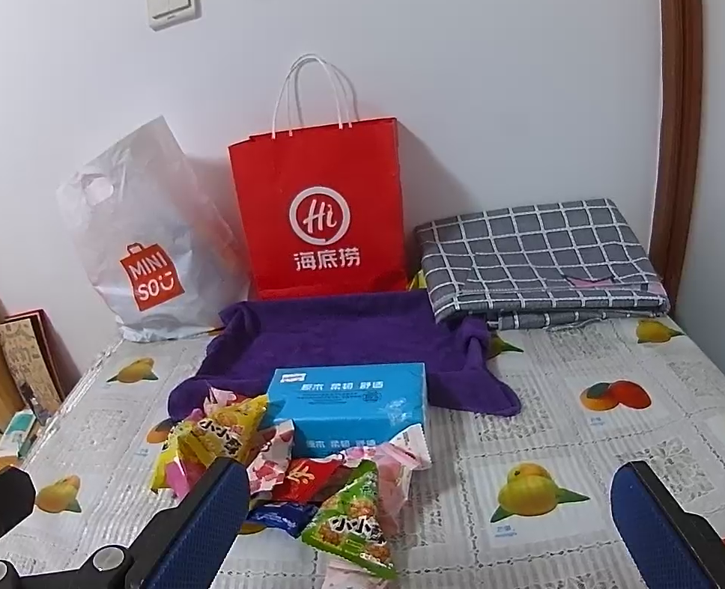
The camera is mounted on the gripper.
Operator: What distance separates point (205, 289) from the camera?
a. 30.8 cm
b. 66.7 cm
Robot: b
Operator: If you measured from the camera, would point (720, 146) or point (189, 444) be closer?
a. point (720, 146)
b. point (189, 444)
Robot: b
Operator: Which has the lower depth value, point (437, 367) or point (239, 163)?
a. point (437, 367)
b. point (239, 163)
Robot: a
Operator: I need the actual distance from point (189, 444) to point (720, 146), not the on-screen one.
a. 175.4 cm
b. 80.5 cm
c. 382.0 cm
d. 37.0 cm
Robot: b
Operator: How far is point (678, 13) away from point (437, 367)?
a. 68.4 cm
b. 150.2 cm
Robot: a
